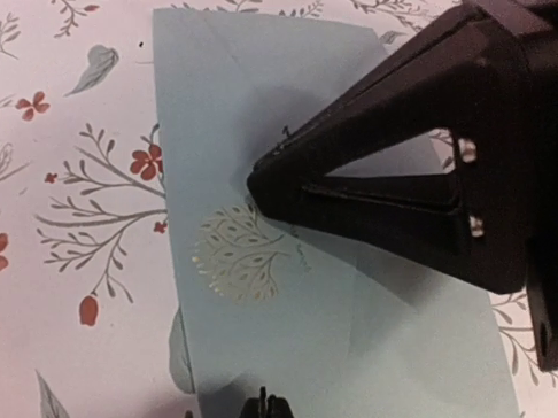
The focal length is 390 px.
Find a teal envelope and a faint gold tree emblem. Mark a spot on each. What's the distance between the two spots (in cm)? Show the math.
Teal envelope: at (381, 349), depth ≈ 11.4 cm
Faint gold tree emblem: at (237, 254), depth ≈ 11.5 cm
Offset across the image ≈ 5.4 cm
Depth offset = 11.5 - 11.4 = 0.1 cm
Straight-line distance = √(offset across the image² + depth offset²) = √(5.4² + 0.1²) = 5.4 cm
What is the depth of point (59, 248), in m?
0.102
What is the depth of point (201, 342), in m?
0.102
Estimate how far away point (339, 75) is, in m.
0.158
